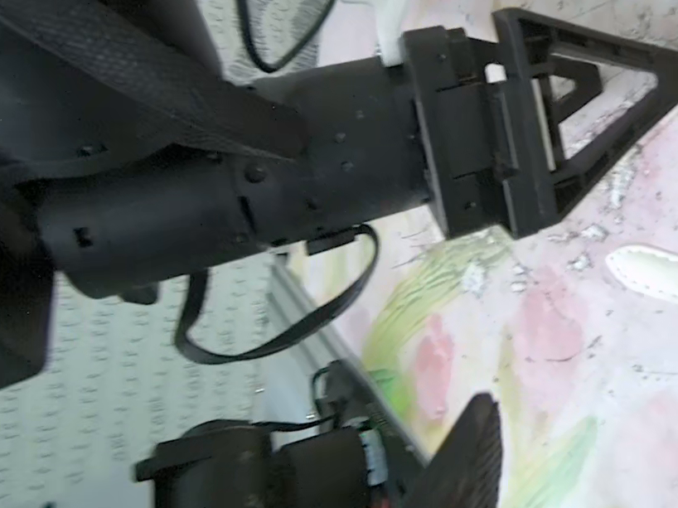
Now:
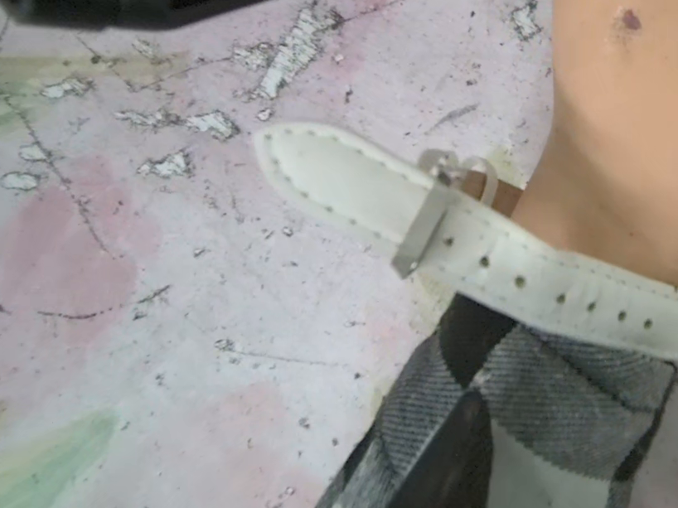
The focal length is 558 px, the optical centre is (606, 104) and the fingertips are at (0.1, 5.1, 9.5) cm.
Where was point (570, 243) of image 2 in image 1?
out of view
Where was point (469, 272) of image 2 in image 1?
out of view
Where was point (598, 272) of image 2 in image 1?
out of view
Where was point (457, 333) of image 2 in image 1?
out of view
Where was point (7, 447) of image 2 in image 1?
[553, 438]
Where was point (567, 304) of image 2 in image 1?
out of view
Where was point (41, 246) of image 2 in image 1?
[536, 322]
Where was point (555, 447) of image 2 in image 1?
out of view
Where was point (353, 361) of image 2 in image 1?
out of view
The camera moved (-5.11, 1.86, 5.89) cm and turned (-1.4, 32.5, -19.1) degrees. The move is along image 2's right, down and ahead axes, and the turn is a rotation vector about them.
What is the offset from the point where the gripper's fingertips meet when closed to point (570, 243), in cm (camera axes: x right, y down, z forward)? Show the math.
In image 1: out of view, so can't triangulate
Depth by eye ≈ 12.0 cm
Right of the camera ≈ -0.8 cm
Down from the camera ≈ 2.8 cm
From the fingertips = (right, down, depth) - fingertips = (-0.8, 2.8, 12.0) - (0.1, 5.1, 9.5) = (-0.9, -2.3, 2.5) cm
Between the fingers? no
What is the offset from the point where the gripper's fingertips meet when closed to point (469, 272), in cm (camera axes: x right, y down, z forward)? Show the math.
In image 1: out of view, so can't triangulate
Depth by eye ≈ 9.6 cm
Right of the camera ≈ -2.4 cm
Down from the camera ≈ 2.7 cm
From the fingertips = (right, down, depth) - fingertips = (-2.4, 2.7, 9.6) - (0.1, 5.1, 9.5) = (-2.5, -2.4, 0.1) cm
Between the fingers? no
